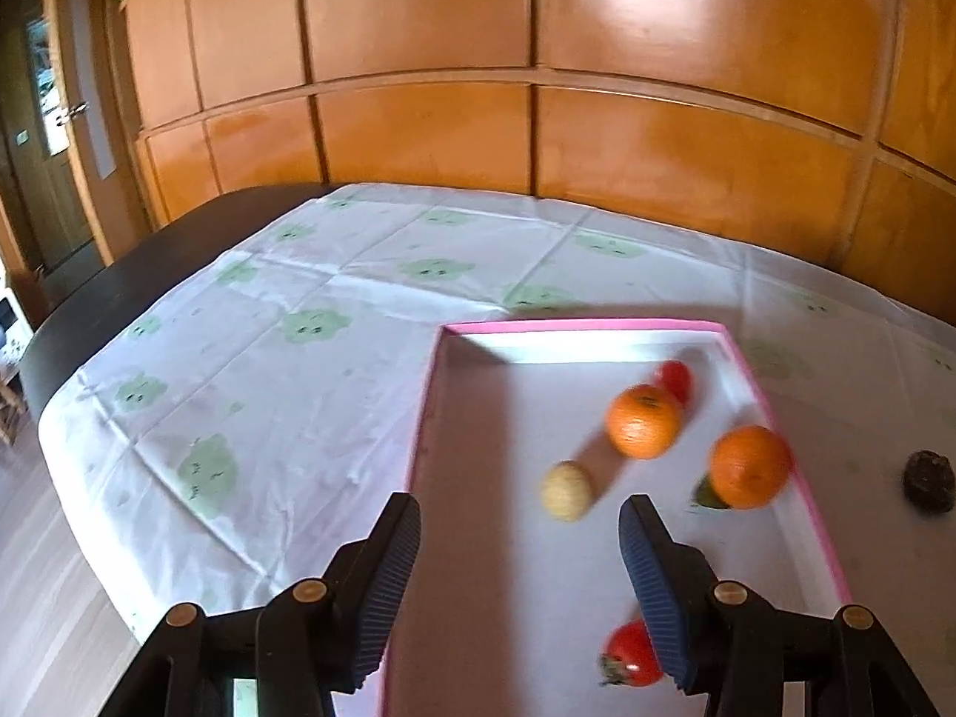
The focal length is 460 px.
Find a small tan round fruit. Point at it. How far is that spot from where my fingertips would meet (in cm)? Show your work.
Where the fingertips would meet: at (516, 500), depth ≈ 13.1 cm
Small tan round fruit: at (568, 495), depth ≈ 19.7 cm
Ahead = object depth - fingertip depth = 19.7 - 13.1 = 6.6 cm
Right of the fingertips ≈ 2.3 cm
Down from the fingertips ≈ 1.6 cm
Total distance = √(ahead² + right² + down²) = √(6.6² + 2.3² + 1.6²) = 7.2 cm
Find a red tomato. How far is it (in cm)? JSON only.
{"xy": [630, 660], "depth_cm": 13.9}
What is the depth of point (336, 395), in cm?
28.0
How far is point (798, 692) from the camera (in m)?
0.135
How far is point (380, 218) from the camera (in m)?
0.490
